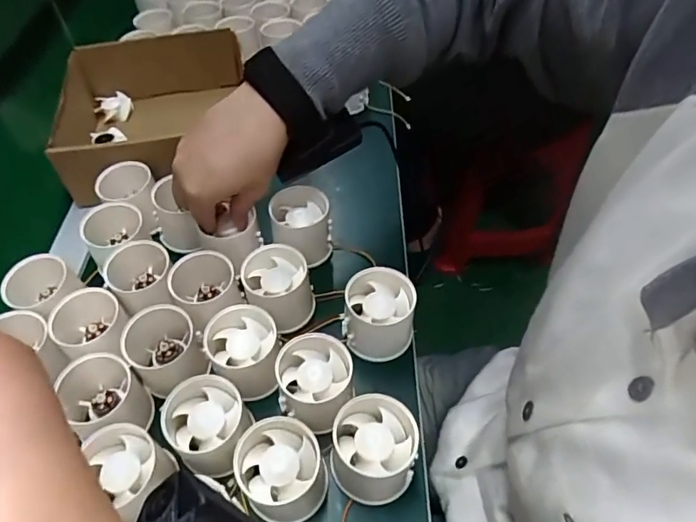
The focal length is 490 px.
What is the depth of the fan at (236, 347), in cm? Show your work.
Edges: (245, 304), (245, 401)
Physical size ≈ 7.2 cm
Size in pixels = 401 - 304 = 97 px
Depth = focal length × physical size / size in pixels = 490 × 7.2 / 97 = 36.4 cm
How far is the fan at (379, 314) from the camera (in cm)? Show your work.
Edges: (379, 266), (379, 362)
Physical size ≈ 7.4 cm
Size in pixels = 362 - 266 = 96 px
Depth = focal length × physical size / size in pixels = 490 × 7.4 / 96 = 37.8 cm
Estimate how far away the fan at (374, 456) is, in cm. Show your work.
Edges: (374, 393), (374, 506)
Physical size ≈ 7.3 cm
Size in pixels = 506 - 393 = 113 px
Depth = focal length × physical size / size in pixels = 490 × 7.3 / 113 = 31.7 cm
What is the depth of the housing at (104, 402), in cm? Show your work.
Edges: (57, 396), (152, 397)
Physical size ≈ 6.8 cm
Size in pixels = √((152 - 57)² + (397 - 396)²) = 95 px
Depth = focal length × physical size / size in pixels = 490 × 6.8 / 95 = 35.1 cm
